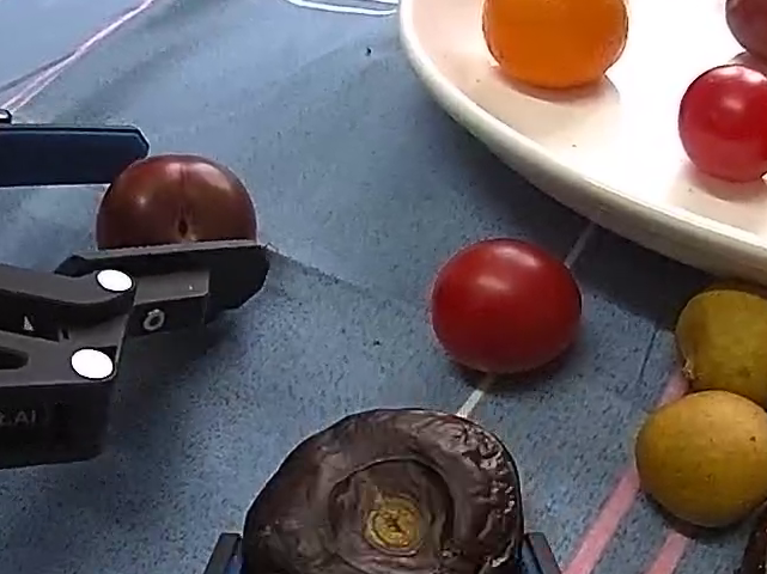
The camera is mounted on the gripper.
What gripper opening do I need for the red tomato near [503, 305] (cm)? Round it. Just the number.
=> 3
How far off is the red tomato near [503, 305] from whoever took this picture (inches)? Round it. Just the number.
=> 6
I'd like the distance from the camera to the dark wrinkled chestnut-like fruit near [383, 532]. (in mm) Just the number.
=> 114
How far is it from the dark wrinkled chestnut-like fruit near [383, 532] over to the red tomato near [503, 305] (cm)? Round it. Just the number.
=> 5
